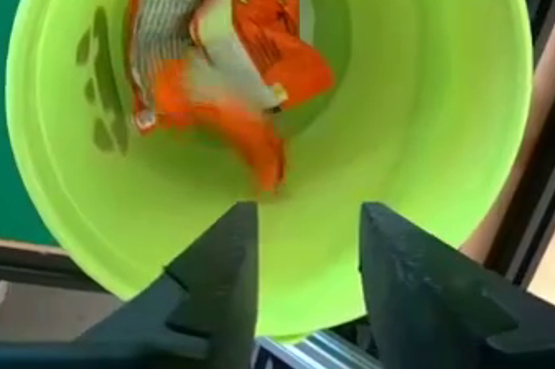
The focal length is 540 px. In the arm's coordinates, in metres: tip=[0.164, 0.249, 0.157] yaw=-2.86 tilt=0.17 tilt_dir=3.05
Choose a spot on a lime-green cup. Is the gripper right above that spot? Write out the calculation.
Lime-green cup: pixel (438, 30)
Where the gripper would land: (254, 75)
Gap right in the picture ≈ 0.061 m
Gap up in the picture ≈ 0.021 m
Picture right, in the arm's axes = (cos(yaw), sin(yaw)) = (cos(-2.86), sin(-2.86)) = (-0.961, -0.278)
Picture up, in the arm's axes = (-sin(yaw), cos(yaw)) = (0.278, -0.961)
Move = gap right × picture right + gap up × picture up = 0.061 × (-0.961, -0.278) + 0.021 × (0.278, -0.961) = (-0.053, -0.037) m
New position = tip + move = (0.164, 0.249) + (-0.053, -0.037) = (0.111, 0.212) m
Length of the move = √((-0.053)² + (-0.037)²) = 0.065 m
Lined up (within 0.02 m)? 0.065 ≥ 0.02, so no
